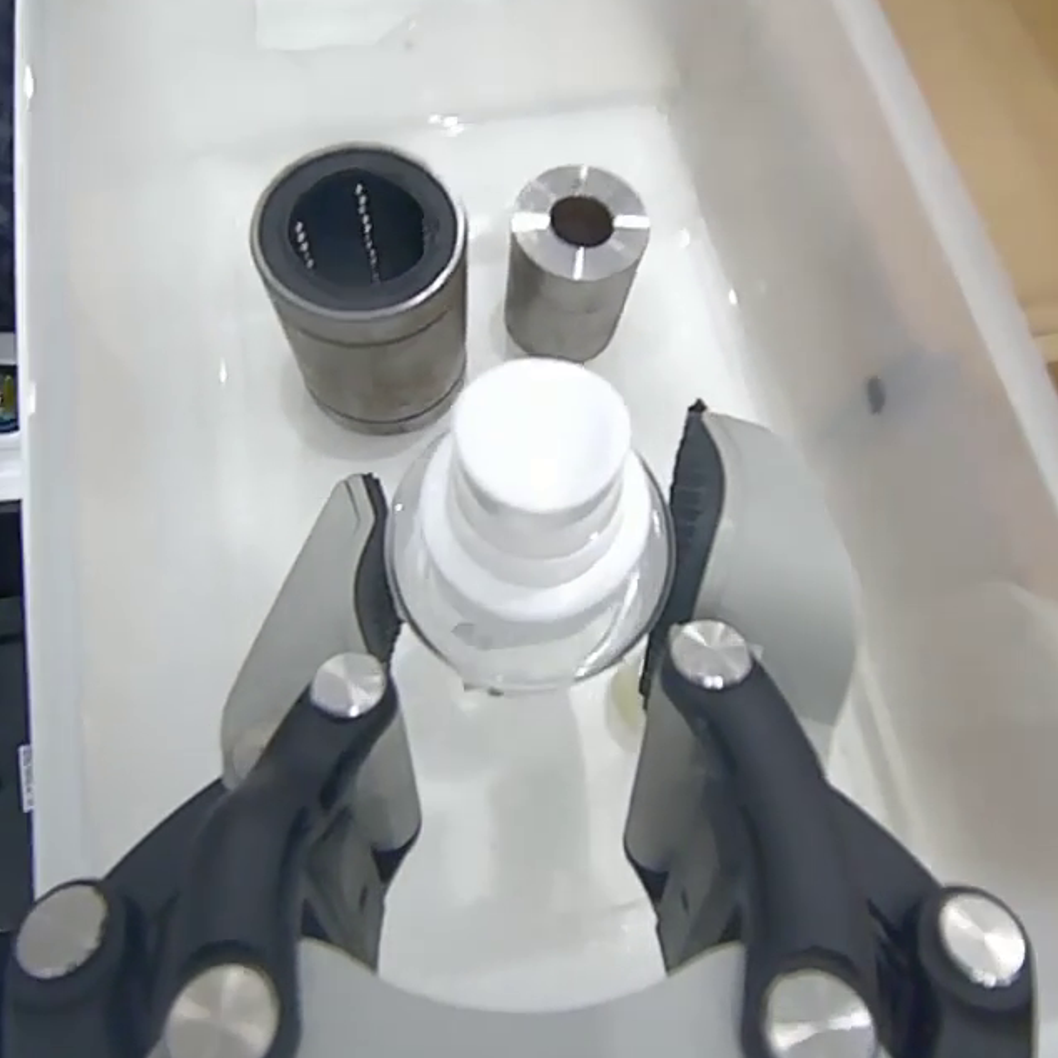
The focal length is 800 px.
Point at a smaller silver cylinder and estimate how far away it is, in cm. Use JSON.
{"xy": [571, 274], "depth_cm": 21.0}
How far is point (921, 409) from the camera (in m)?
0.184
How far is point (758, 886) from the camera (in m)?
0.068
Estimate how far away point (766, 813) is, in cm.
7.3
